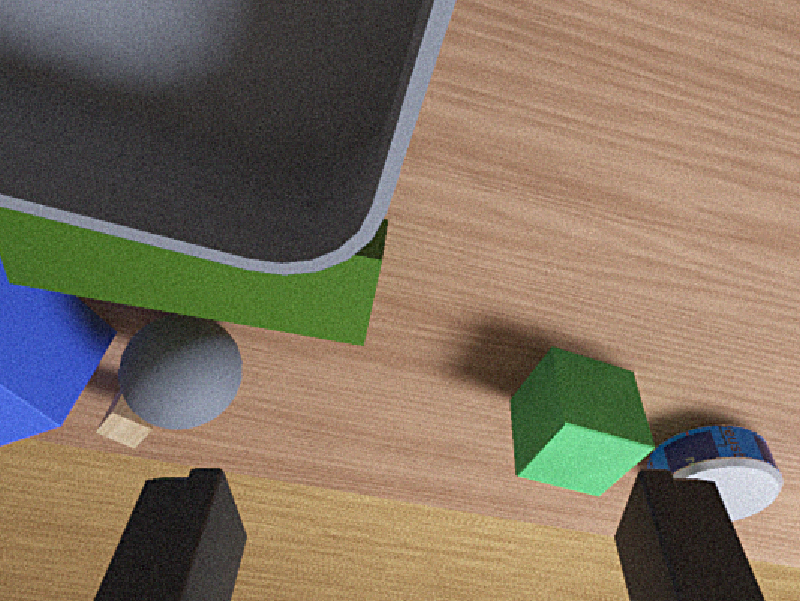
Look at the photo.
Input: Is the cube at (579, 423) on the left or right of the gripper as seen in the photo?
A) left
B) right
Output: B
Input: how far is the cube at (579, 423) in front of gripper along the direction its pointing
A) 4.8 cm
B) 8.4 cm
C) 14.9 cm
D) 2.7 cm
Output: C
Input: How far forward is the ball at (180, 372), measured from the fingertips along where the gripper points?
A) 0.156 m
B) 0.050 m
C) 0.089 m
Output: A
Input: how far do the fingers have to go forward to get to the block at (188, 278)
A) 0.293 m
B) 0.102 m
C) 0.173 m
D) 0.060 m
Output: C
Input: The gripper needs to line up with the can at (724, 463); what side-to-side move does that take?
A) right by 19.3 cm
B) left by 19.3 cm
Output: A
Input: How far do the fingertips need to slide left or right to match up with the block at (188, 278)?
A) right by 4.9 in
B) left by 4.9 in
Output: B
